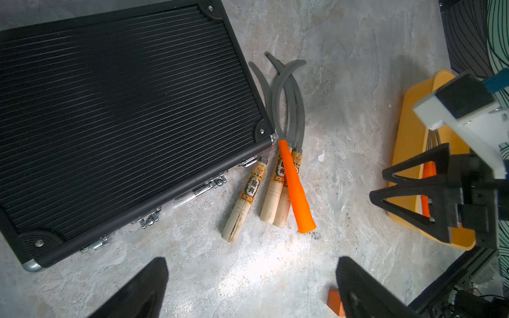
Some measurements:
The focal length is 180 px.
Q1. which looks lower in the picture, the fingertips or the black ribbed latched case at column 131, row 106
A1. the fingertips

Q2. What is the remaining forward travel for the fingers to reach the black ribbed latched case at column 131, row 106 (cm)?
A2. roughly 14.1 cm

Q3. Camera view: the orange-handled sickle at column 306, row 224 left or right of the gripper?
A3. right

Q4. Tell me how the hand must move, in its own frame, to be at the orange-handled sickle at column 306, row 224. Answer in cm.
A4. right: 8.8 cm; down: 12.1 cm; forward: 14.7 cm

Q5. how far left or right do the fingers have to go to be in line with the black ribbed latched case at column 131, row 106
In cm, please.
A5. left: 13.3 cm

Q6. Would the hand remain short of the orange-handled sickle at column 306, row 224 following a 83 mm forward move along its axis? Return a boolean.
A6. true

